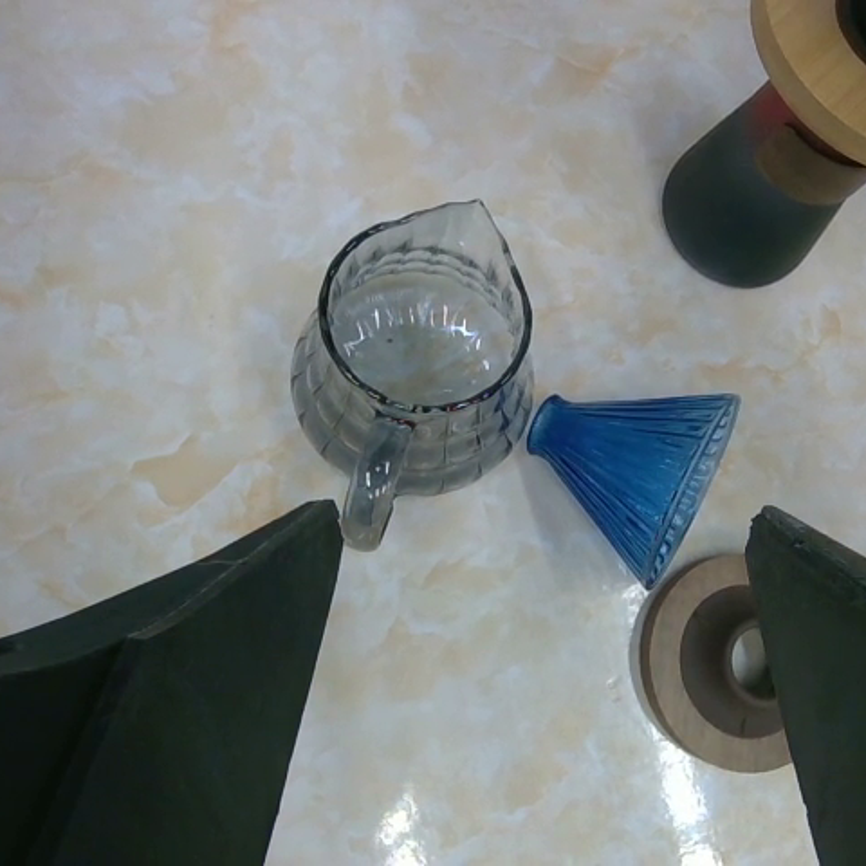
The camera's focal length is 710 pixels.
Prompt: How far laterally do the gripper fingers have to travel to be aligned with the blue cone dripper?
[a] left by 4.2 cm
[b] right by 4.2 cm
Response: [b] right by 4.2 cm

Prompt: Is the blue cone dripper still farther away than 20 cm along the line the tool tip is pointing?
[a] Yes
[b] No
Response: [b] No

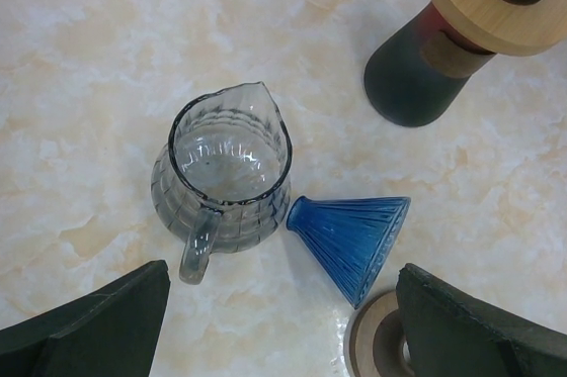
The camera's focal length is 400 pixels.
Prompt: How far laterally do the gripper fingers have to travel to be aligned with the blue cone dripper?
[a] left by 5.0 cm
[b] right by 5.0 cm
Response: [b] right by 5.0 cm

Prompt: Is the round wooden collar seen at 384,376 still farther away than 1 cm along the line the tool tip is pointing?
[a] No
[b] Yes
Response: [b] Yes

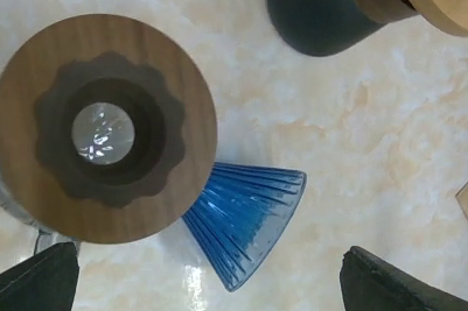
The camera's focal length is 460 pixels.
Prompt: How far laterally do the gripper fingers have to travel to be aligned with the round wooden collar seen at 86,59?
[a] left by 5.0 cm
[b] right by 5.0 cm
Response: [a] left by 5.0 cm

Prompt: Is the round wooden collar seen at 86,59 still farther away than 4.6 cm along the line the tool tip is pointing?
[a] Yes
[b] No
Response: [a] Yes

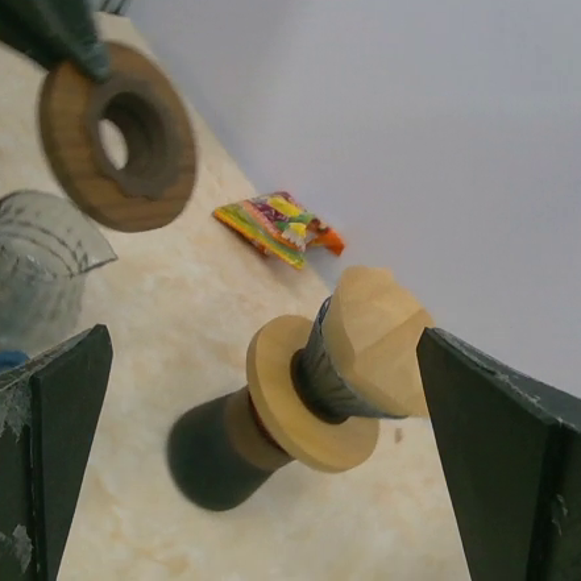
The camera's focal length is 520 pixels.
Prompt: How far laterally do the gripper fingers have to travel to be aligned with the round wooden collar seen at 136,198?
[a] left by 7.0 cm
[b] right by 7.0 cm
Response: [a] left by 7.0 cm

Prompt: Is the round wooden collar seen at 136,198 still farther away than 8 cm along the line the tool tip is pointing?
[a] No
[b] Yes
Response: [b] Yes

